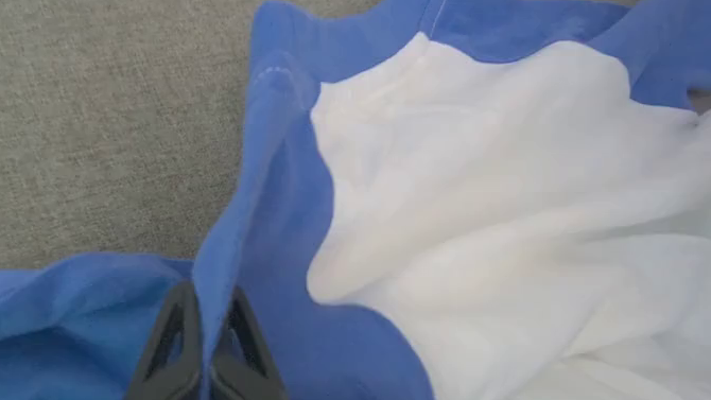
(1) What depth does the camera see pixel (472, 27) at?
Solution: 26.8cm
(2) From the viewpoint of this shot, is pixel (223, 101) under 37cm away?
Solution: Yes
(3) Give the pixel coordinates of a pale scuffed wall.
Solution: I don't see a pale scuffed wall.
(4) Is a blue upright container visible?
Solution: No
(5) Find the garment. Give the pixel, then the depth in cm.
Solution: (557, 257), 21.8cm
